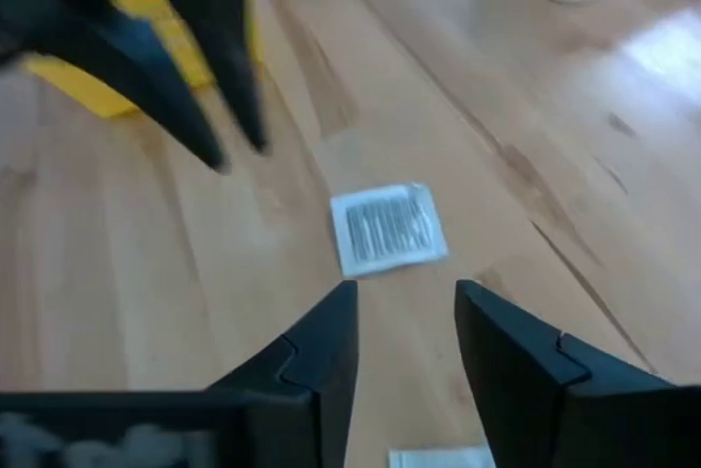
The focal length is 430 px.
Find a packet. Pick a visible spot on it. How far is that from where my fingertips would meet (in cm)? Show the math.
Where the fingertips would meet: pixel (416, 305), depth: about 10.9 cm
Packet: pixel (388, 230), depth: about 23.3 cm
Forward = object depth - fingertip depth = 23.3 - 10.9 = 12.4 cm
Right of the fingertips: about -0.3 cm
Down from the fingertips: about -2.0 cm
Straight-line distance = sqrt(forward^2 + right^2 + down^2) = sqrt(12.4^2 + (-0.3)^2 + (-2.0)^2) = 12.6 cm
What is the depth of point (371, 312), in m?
0.211
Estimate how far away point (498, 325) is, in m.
0.080
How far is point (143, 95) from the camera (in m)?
0.160
